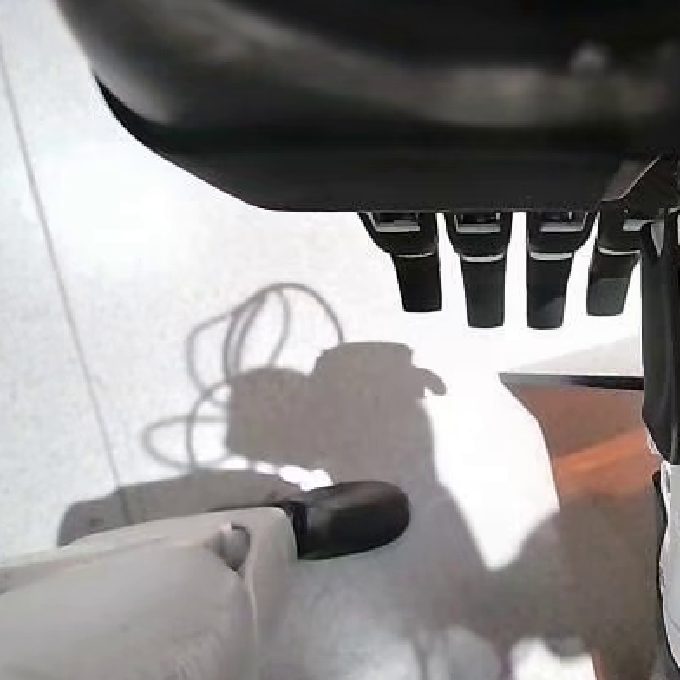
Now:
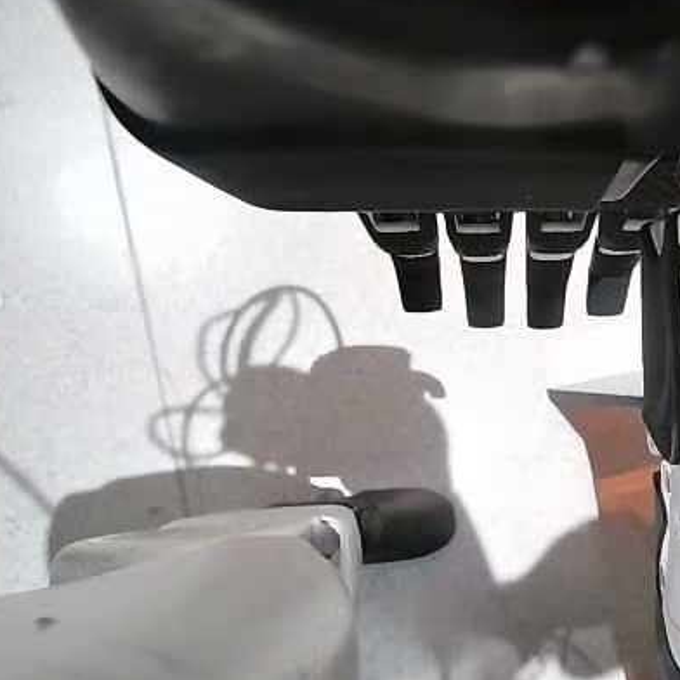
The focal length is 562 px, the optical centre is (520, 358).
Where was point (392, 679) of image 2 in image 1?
[355, 670]
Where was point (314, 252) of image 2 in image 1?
[248, 247]
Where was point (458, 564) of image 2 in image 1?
[416, 555]
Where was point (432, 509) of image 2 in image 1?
[384, 501]
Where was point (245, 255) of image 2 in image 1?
[174, 255]
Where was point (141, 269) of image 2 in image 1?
[65, 276]
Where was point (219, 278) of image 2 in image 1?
[148, 280]
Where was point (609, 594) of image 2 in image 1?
[571, 572]
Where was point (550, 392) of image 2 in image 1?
[502, 376]
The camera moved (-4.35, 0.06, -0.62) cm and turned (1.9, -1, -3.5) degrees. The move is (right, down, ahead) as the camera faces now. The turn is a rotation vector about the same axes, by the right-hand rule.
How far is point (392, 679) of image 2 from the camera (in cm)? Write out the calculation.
Match in image 1: (355, 670)
Lens distortion: small
Without the rotation = (355, 670) rotated by (-1.9, 1, 3.5) degrees = (343, 682)
Disparity in x = 343 - 392 = -49 px
Pixels from centre = 343 - 520 = -177 px
Depth = (focal length * move right - pixels from centre * move ahead) / disparity = (562 * (-4.35) - (-177) * (-0.62)) / (-49) = (-2444.7 - 109.74) / (-49) = -2554.44 / (-49) = 52.1 cm
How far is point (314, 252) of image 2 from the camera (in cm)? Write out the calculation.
Match in image 1: (248, 247)
Lens distortion: small
Without the rotation = (248, 247) rotated by (-1.9, 1, 3.5) degrees = (268, 251)
Disparity in x = 268 - 314 = -46 px
Pixels from centre = 268 - 520 = -252 px
Depth = (focal length * move right - pixels from centre * move ahead) / disparity = (562 * (-4.35) - (-252) * (-0.62)) / (-46) = (-2444.7 - 156.24) / (-46) = -2600.94 / (-46) = 56.5 cm
